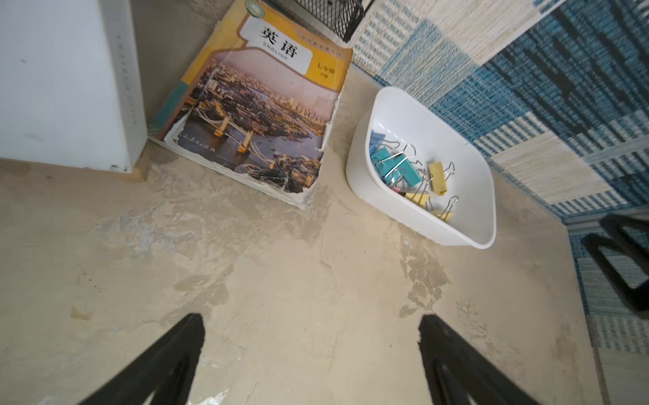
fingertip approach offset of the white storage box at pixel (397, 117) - 29.6 centimetres
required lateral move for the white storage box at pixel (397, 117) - right
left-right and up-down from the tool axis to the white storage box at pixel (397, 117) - right by 12.7 centimetres, up by 3.4 centimetres
